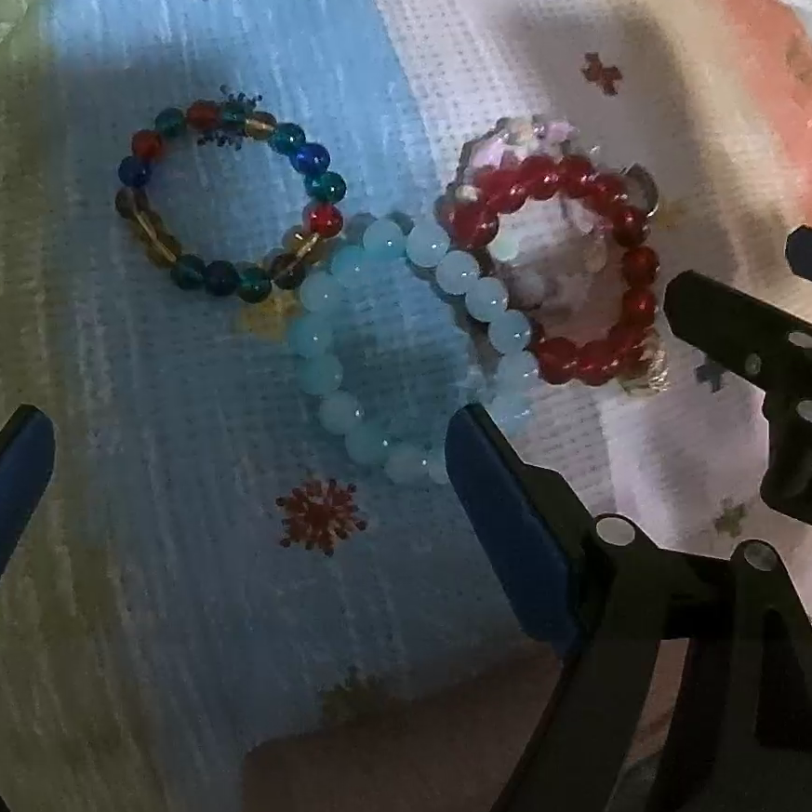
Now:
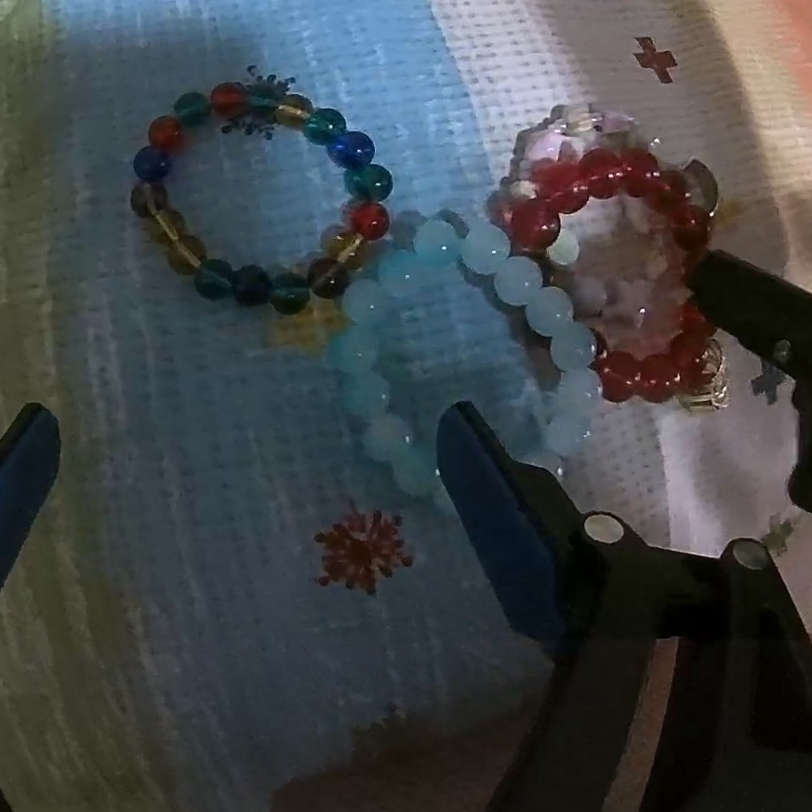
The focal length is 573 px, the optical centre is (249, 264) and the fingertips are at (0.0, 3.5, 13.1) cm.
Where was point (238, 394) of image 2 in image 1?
[209, 373]
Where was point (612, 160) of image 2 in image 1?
[551, 165]
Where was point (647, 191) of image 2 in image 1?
[586, 193]
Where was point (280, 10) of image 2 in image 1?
[251, 35]
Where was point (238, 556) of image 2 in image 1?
[208, 518]
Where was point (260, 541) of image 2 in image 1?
[227, 505]
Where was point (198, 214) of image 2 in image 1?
[174, 216]
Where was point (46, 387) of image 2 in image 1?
[39, 368]
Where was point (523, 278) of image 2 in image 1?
[461, 270]
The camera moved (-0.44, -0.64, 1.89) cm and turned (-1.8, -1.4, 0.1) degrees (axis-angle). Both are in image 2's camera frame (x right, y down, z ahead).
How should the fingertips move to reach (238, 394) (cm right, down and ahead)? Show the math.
Same point in image 1: (209, 373)
Lens distortion: small
Without the rotation = (209, 373) rotated by (1.8, 1.4, -0.1) degrees = (223, 354)
Parallax in y = 354 - 394 = -40 px
Pixels from centre = 354 - 264 = 90 px
Depth = (focal length * move down - pixels from centre * move ahead) / parallax = (573 * (-0.64) - 90 * 1.89) / (-40) = (-366.72 - 170.1) / (-40) = -536.82 / (-40) = 13.4 cm
Right of the camera = (x - centre x) * depth / focal length = (238 - 249) * 13.4 / 573 = -0.3 cm
Down from the camera = (y - centre y) * depth / focal length = (394 - 264) * 13.4 / 573 = 3.0 cm
From the fingertips = (right, down, depth) - fingertips = (-0.3, 3.0, 13.4) - (0.0, 3.5, 13.1) = (-0.3, -0.5, 0.3) cm
Between the fingers? yes
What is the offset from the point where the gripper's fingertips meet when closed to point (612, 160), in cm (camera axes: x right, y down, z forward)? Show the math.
Same point in image 1: (551, 165)
Lens distortion: too large to triangulate
Depth: about 13.4 cm
Right of the camera: about 10.1 cm
Down from the camera: about -2.9 cm
From the fingertips = (right, down, depth) - fingertips = (10.1, -2.9, 13.4) - (0.0, 3.5, 13.1) = (10.1, -6.4, 0.3) cm
Between the fingers? no
